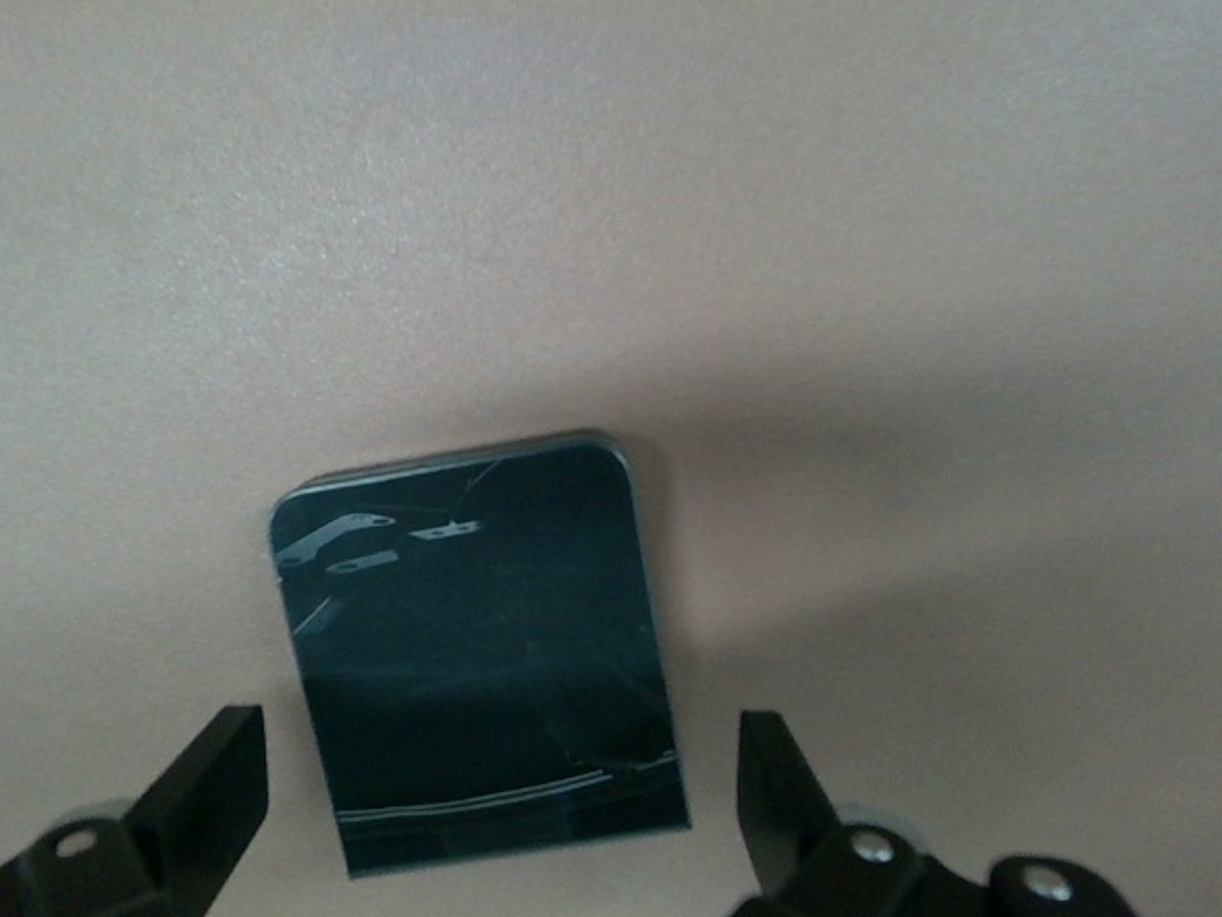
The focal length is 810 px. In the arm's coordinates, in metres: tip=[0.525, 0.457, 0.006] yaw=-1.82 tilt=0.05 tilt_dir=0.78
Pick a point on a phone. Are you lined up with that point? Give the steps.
Phone: pixel (479, 651)
Going straight down, the gripper lands at: (509, 730)
Error right in the picture ≈ -0.005 m
Error up in the picture ≈ 0.017 m
Picture right, in the arm's axes = (cos(yaw), sin(yaw)) = (cos(-1.82), sin(-1.82)) = (-0.247, -0.969)
Picture up, in the arm's axes = (-sin(yaw), cos(yaw)) = (0.969, -0.247)
Move = error right × picture right + error up × picture up = -0.005 × (-0.247, -0.969) + 0.017 × (0.969, -0.247) = (0.018, 0.001) m
Target = tip + move = (0.525, 0.457) + (0.018, 0.001) = (0.543, 0.458) m
Length of the move = √(0.018² + 0.001²) = 0.018 m
Lined up (within 0.02 m)? 0.018 < 0.02, so yes
